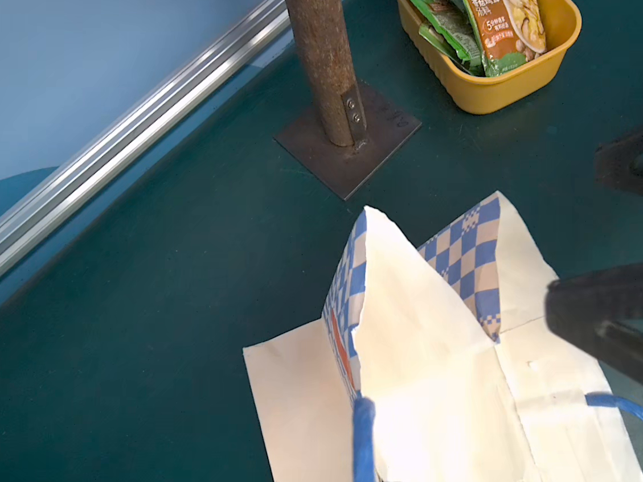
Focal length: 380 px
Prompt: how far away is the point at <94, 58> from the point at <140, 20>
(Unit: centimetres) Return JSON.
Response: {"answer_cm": 6.3}

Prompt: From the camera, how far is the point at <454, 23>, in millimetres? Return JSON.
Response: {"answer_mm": 438}

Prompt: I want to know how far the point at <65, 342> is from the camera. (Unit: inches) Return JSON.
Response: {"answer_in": 20.1}

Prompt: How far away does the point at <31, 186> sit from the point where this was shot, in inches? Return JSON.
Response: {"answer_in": 20.3}

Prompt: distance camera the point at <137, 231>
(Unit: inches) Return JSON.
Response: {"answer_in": 21.2}

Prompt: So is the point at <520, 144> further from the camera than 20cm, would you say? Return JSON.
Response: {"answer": true}

